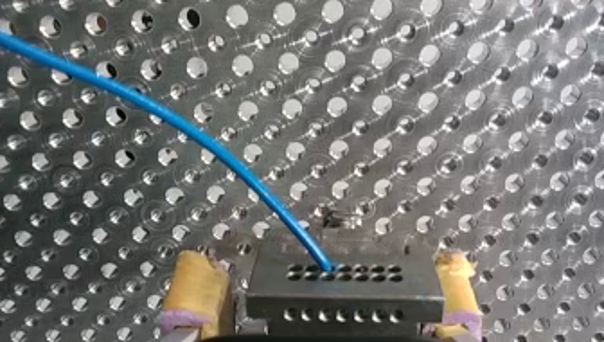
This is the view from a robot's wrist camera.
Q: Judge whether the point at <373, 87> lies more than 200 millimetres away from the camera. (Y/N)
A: Y
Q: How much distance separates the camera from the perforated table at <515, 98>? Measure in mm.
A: 238
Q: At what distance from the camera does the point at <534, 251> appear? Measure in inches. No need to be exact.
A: 10
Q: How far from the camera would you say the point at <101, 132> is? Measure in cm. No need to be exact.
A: 25
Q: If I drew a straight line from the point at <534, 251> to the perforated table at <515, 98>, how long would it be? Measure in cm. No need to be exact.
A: 8
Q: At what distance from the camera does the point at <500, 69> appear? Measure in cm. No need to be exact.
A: 24
